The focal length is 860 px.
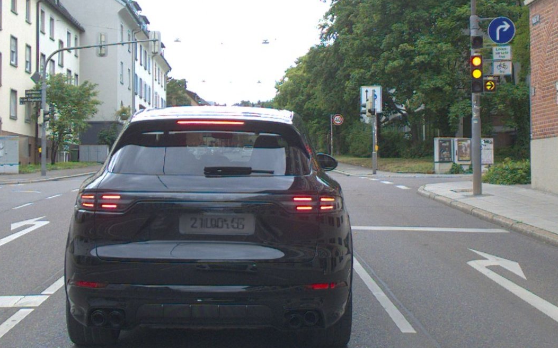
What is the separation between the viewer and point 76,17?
67.8 metres

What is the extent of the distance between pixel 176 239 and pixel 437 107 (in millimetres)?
36832

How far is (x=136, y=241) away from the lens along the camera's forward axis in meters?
5.34

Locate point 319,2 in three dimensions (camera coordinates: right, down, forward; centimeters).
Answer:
(256, -1039, 5376)

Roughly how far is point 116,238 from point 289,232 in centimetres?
108

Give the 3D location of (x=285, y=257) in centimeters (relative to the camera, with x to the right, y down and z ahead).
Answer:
(4, 49, 530)

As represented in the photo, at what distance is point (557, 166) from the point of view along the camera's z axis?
1851 cm

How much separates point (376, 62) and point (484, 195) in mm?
24447

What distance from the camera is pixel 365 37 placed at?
44.2 m

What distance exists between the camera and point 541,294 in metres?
8.30

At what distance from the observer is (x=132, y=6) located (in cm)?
7891

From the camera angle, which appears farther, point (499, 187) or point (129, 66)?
point (129, 66)

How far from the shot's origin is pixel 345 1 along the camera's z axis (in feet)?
153

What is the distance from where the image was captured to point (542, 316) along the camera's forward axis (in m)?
7.34

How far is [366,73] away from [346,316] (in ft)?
128

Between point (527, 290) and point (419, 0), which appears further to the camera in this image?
point (419, 0)

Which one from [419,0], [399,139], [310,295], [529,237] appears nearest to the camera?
[310,295]

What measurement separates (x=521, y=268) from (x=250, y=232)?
17.7ft

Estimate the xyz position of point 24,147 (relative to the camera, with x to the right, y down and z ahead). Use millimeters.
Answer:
(-13321, -1342, 44616)

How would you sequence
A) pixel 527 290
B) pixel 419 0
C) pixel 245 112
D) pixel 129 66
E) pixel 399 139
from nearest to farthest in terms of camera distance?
1. pixel 245 112
2. pixel 527 290
3. pixel 419 0
4. pixel 399 139
5. pixel 129 66

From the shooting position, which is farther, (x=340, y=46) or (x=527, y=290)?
(x=340, y=46)

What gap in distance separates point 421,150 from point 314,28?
15818 millimetres

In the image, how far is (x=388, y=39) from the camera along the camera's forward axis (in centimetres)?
4188
